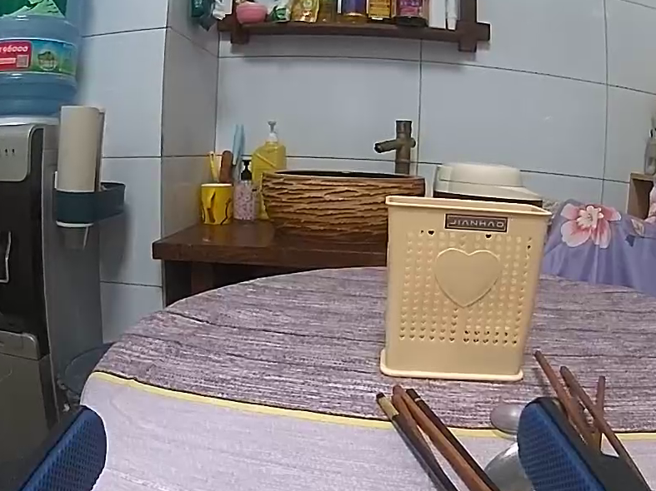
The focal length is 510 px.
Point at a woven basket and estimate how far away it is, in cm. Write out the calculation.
Location: (308, 202)
Edges: (341, 238), (344, 172)
Apparent size = √((344 − 341)² + (238 − 172)²) = 66 px
Actual size ≈ 14.0 cm
Depth = focal length × actual size ÷ apparent size = 510 × 14.0 ÷ 66 = 108.2 cm
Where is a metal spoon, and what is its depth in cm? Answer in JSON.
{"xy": [508, 477], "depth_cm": 27.8}
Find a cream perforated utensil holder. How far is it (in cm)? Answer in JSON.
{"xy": [466, 262], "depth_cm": 41.3}
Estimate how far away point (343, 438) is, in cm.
34.4
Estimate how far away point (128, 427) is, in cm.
34.0
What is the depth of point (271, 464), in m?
0.309
